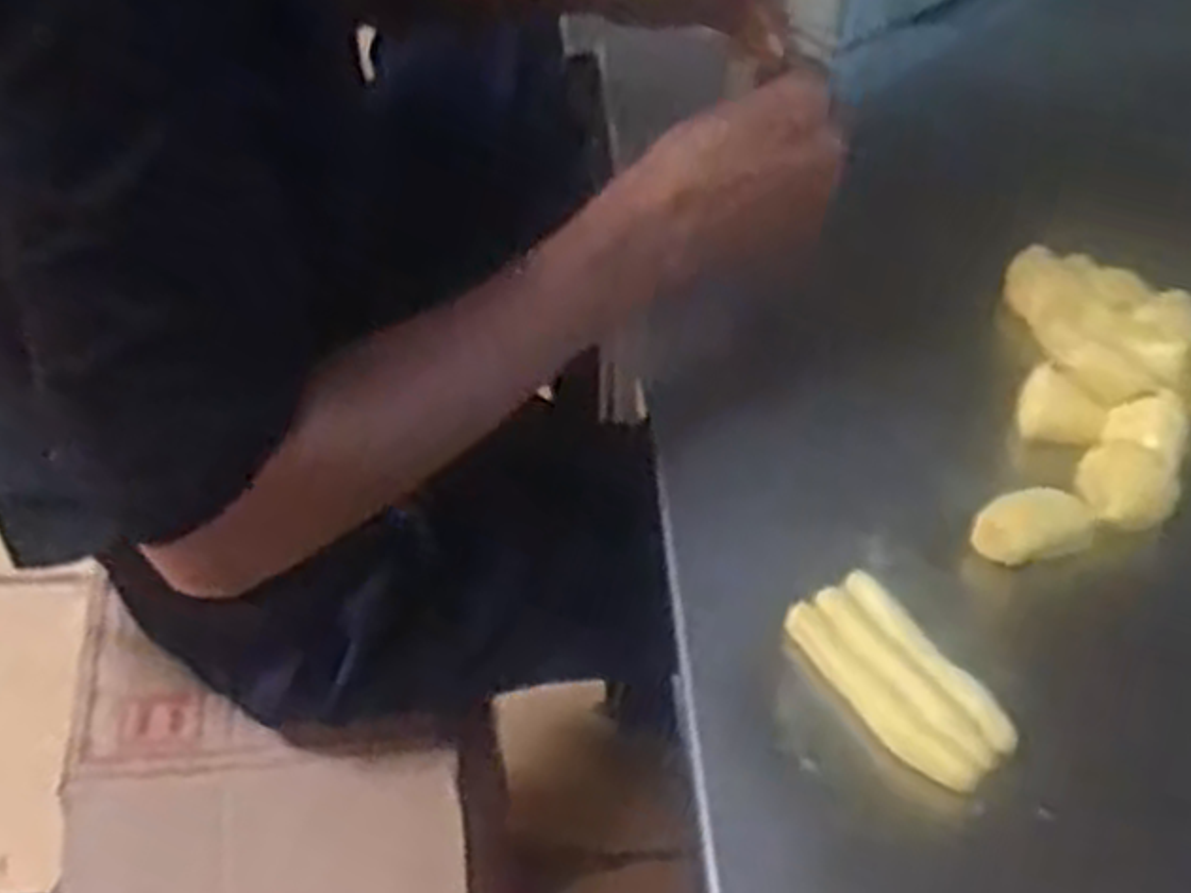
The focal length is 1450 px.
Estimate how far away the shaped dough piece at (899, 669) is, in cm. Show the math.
Edge pixels: (813, 593), (991, 772)
Physical span ≈ 11.1 cm
Span in the image = √((991 − 813)² + (772 − 593)²) = 252 px
Depth = focal length × physical span / span in the image = 1450 × 11.1 / 252 = 63.9 cm
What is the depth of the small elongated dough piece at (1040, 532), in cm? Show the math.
Edge pixels: (969, 542), (1091, 511)
Physical span ≈ 6.0 cm
Span in the image = √((1091 − 969)² + (542 − 511)²) = 126 px
Depth = focal length × physical span / span in the image = 1450 × 6.0 / 126 = 69.0 cm
